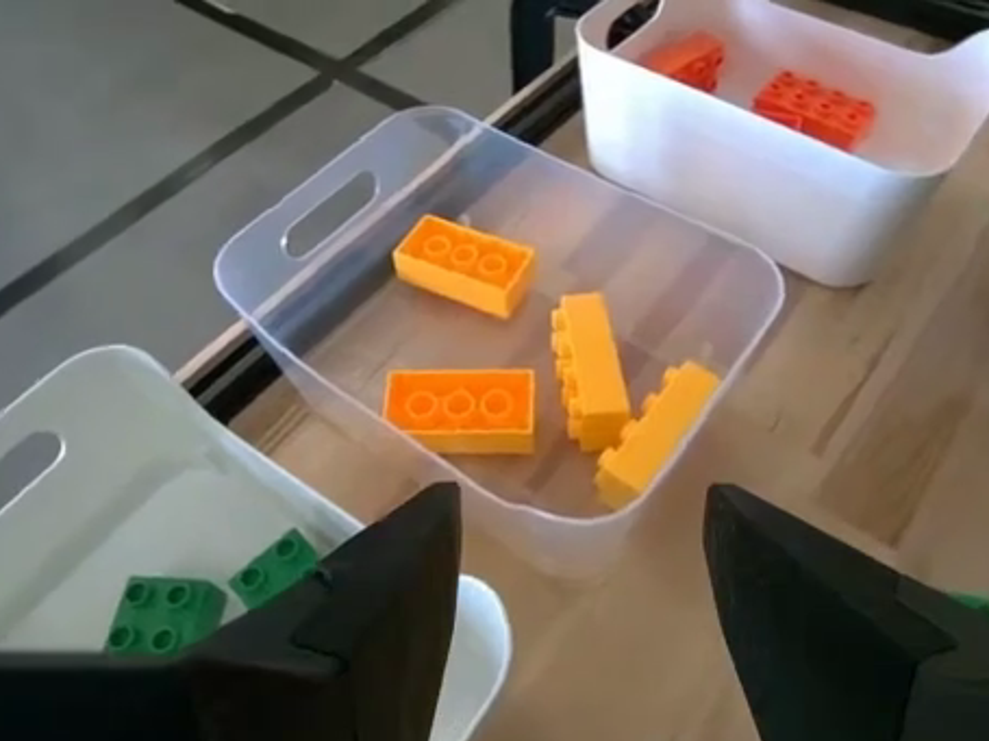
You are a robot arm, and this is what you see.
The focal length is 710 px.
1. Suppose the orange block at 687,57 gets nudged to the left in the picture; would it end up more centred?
yes
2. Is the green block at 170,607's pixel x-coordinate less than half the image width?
yes
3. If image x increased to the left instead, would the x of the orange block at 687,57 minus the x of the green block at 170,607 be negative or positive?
negative
